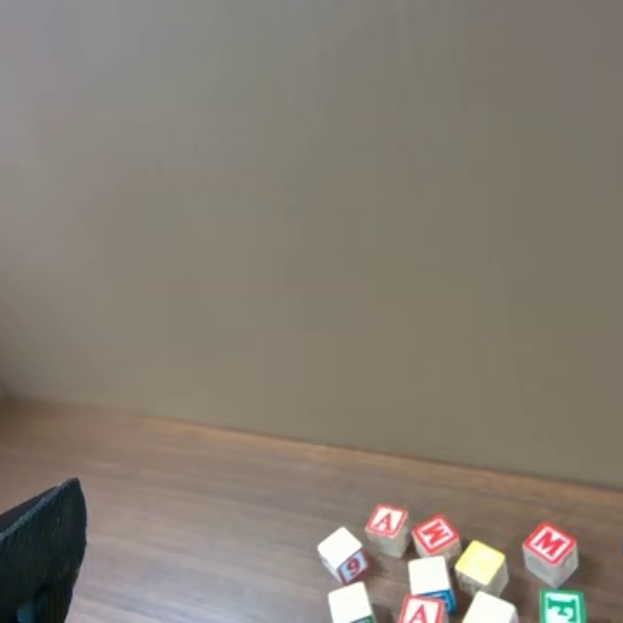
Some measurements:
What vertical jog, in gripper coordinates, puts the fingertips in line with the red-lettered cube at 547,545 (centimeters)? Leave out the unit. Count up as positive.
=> -28.1
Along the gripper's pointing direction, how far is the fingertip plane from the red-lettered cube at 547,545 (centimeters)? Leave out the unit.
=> 25.3
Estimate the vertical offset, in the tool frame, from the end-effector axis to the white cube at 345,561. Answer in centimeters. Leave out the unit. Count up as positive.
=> -32.3
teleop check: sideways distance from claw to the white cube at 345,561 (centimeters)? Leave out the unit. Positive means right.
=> -1.1
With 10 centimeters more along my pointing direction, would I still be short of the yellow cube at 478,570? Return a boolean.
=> True
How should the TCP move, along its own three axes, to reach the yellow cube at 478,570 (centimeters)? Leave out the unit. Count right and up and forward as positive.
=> (9.4, -29.6, 24.3)
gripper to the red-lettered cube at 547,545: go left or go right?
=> right
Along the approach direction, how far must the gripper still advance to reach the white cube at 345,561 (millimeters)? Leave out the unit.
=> 274
